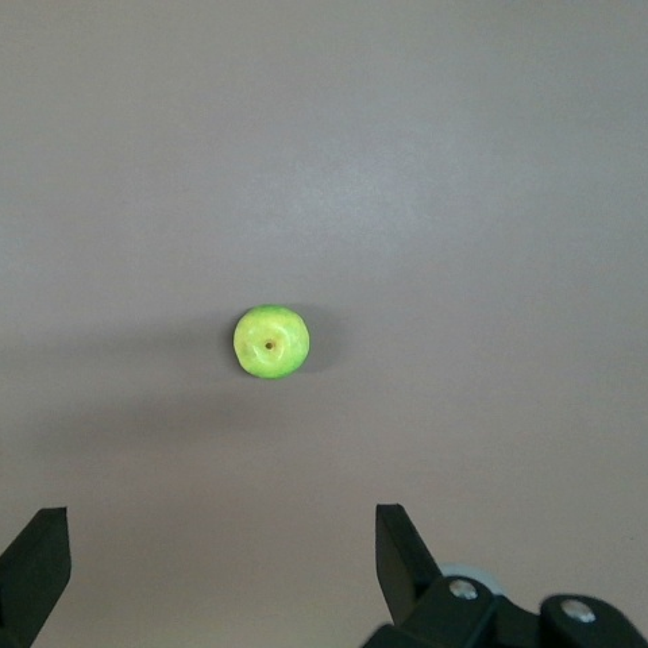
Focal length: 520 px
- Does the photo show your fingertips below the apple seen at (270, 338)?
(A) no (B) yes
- (B) yes
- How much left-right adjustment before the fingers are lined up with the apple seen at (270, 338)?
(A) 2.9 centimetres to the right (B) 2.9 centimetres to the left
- (A) 2.9 centimetres to the right
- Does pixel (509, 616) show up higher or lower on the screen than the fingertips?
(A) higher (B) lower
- (B) lower
